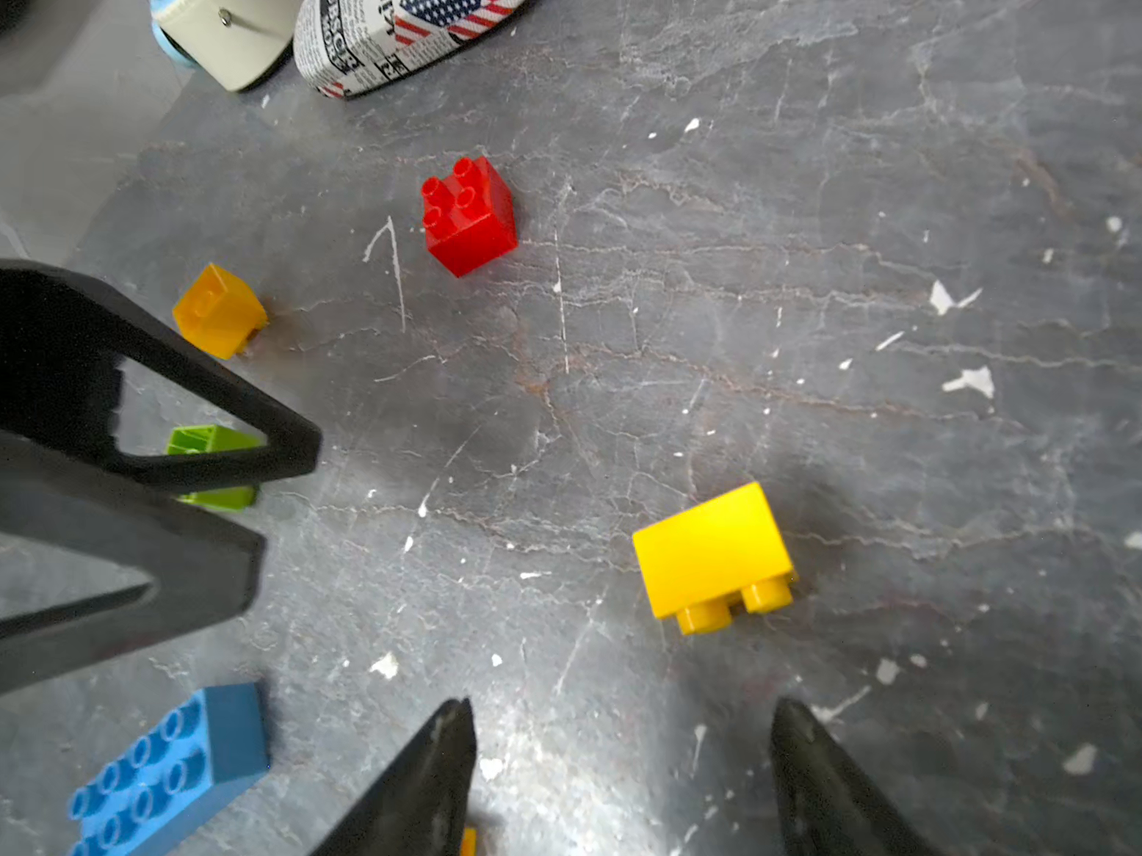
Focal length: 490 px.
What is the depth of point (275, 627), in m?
0.193
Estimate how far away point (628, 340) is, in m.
0.172
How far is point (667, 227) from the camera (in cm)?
18.0
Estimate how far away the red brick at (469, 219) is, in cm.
19.3
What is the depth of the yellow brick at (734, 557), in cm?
10.7
